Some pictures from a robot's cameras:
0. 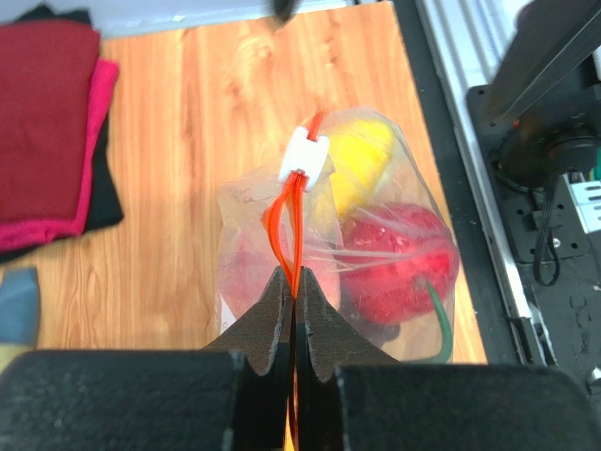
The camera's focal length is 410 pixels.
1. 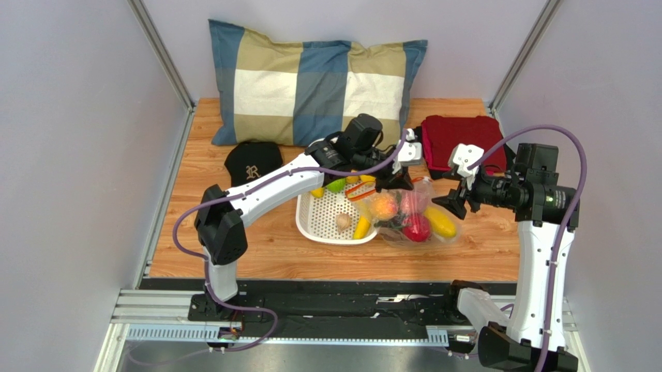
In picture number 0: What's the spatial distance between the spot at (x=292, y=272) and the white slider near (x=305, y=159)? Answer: About 40 mm.
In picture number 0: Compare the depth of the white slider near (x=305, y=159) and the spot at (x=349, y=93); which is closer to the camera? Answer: The white slider near (x=305, y=159).
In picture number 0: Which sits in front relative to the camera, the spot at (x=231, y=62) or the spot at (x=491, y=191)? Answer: The spot at (x=491, y=191).
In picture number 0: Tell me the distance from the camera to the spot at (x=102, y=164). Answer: About 429 mm.
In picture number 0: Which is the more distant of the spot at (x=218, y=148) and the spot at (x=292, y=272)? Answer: The spot at (x=218, y=148).
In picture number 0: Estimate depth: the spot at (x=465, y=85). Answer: About 459 mm.
